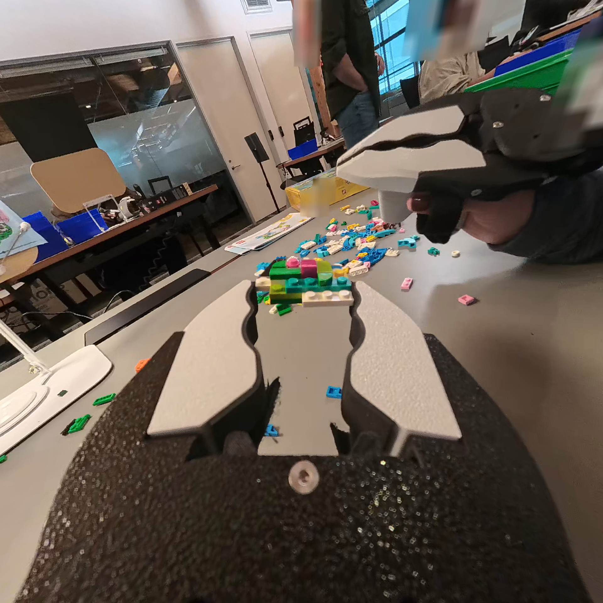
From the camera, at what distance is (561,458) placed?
119 mm

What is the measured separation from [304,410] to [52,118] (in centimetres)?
171.7

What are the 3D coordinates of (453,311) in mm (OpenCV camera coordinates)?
(130, 8, 217)

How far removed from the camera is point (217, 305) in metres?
0.106

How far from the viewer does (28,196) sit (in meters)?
2.715

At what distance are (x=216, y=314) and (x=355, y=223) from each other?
0.439 meters

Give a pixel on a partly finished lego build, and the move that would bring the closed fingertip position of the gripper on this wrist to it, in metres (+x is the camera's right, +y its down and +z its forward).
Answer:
(303, 282), offset (0.000, 0.000, -0.018)

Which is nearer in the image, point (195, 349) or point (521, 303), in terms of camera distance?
point (195, 349)

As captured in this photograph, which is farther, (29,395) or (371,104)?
(371,104)

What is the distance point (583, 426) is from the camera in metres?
0.126

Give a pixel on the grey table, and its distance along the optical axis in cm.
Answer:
(489, 342), 18.1 cm

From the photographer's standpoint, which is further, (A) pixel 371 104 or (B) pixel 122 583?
(A) pixel 371 104

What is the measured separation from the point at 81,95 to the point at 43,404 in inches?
160.90

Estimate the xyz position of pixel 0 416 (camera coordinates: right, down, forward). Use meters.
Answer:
(-0.378, 0.145, 0.318)

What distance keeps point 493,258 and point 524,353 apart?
0.429 feet

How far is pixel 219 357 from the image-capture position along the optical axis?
0.081 metres

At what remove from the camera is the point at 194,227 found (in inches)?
153.62

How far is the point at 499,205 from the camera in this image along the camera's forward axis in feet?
0.641

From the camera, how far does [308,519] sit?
1.74 inches

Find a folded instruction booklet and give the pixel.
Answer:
(267, 233)

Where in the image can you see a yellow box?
[313,192]
